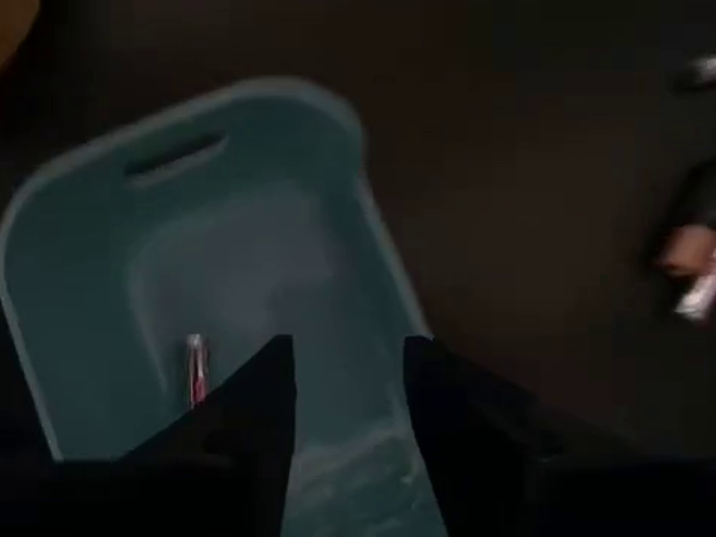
For the fingers to line up with the teal bin @ column 79, row 224, the hand should shift 8.1 cm to the left.
Moving straight along its axis, the tool tip reaches the level of the teal bin @ column 79, row 224 after 5.1 cm.
In end-effector coordinates, the vertical delta from the gripper's pointing axis to the teal bin @ column 79, row 224 is 1.8 cm up.
